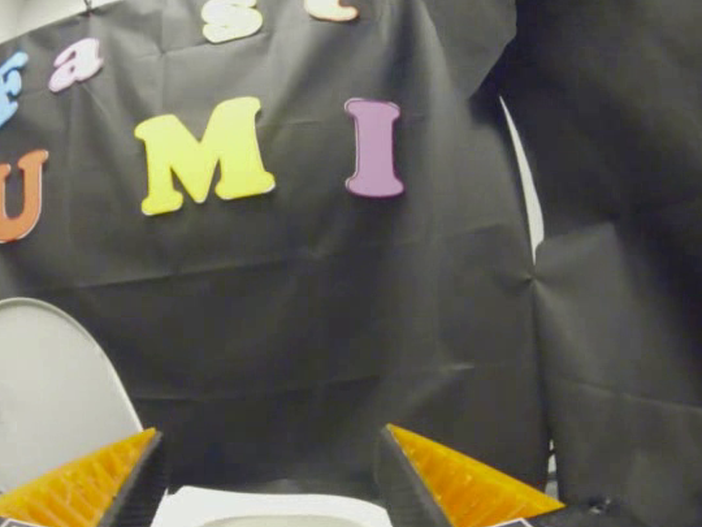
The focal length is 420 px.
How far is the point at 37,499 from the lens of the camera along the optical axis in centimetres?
6.8

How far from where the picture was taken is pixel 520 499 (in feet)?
0.29

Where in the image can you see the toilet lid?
[39,389]

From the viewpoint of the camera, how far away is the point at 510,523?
2.87 inches

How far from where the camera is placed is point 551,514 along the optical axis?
2.89 inches

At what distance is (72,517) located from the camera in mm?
66
